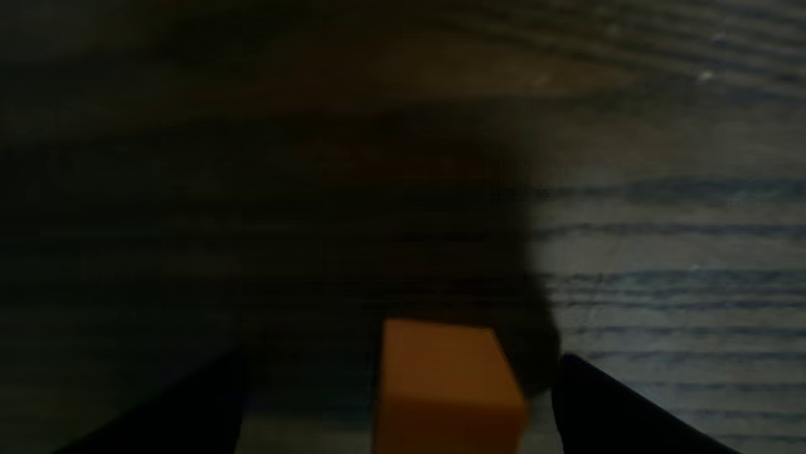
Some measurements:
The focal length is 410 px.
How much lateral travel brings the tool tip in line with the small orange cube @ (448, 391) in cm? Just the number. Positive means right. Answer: 1.0
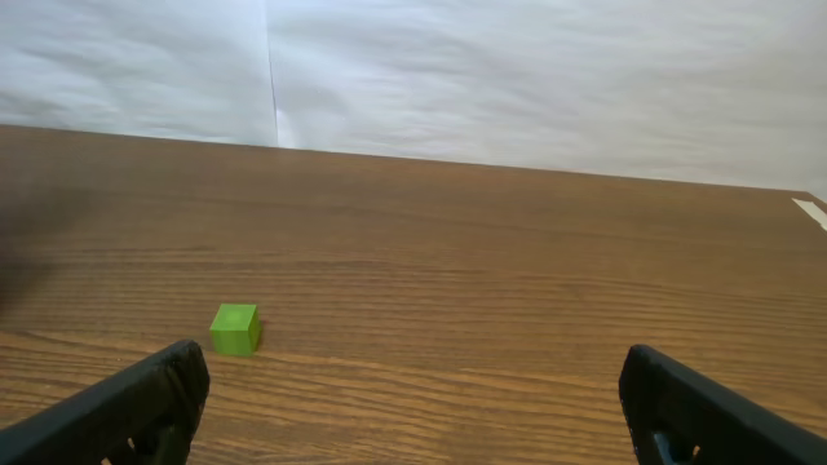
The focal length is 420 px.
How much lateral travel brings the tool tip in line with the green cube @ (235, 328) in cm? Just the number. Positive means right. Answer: -12.8
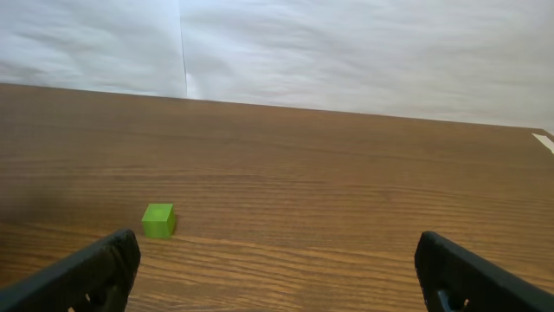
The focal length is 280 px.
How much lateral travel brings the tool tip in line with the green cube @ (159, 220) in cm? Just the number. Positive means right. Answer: -12.6
